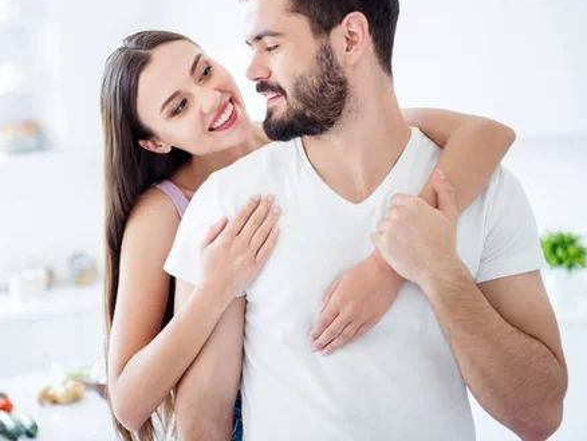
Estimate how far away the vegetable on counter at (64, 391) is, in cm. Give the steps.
Edge pixels: (38, 392), (85, 392)
Physical size ≈ 13.0 cm
Size in pixels = 85 - 38 = 47 px
Focal length ≈ 920 px
Depth = focal length * physical size / size in pixels = 920 * 13.0 / 47 = 254.5 cm
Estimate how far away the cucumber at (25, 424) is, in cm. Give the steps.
Edge pixels: (18, 412), (34, 438)
Physical size ≈ 7.5 cm
Size in pixels = sqrt((34 - 18)^2 + (438 - 412)^2) = 31 px
Depth = focal length * physical size / size in pixels = 920 * 7.5 / 31 = 222.6 cm
